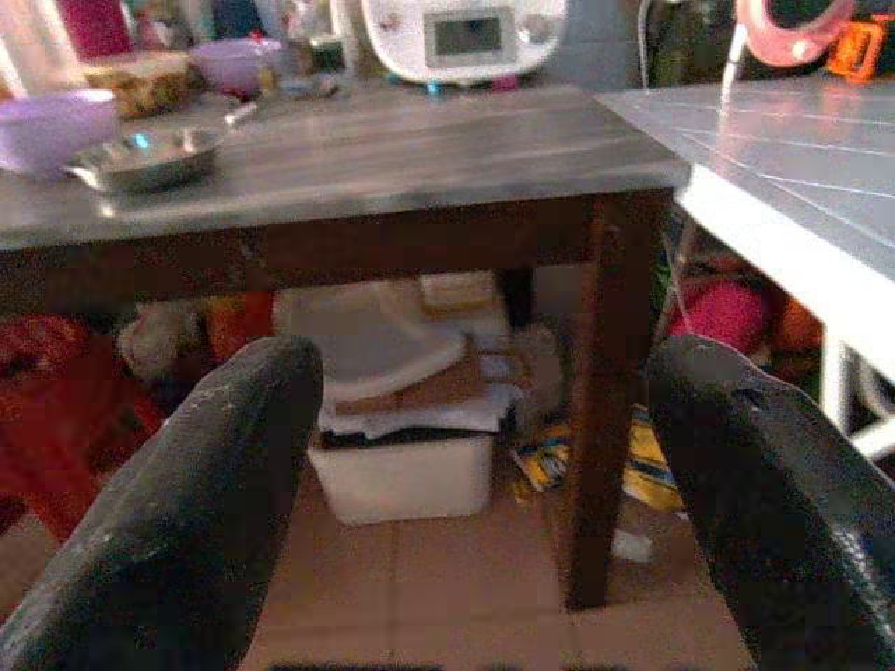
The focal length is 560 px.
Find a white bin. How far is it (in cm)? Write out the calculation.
Position in the image: (439, 478)
Endpoints: (321, 483), (489, 477)
Apparent size = √((489 - 321)² + (483 - 477)²) = 168 px
Physical size ≈ 27.9 cm
Depth = focal length · physical size / apparent size = 560 · 27.9 / 168 = 93.0 cm
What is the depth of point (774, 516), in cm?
6.6
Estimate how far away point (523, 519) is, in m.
0.980
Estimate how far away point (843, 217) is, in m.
0.345
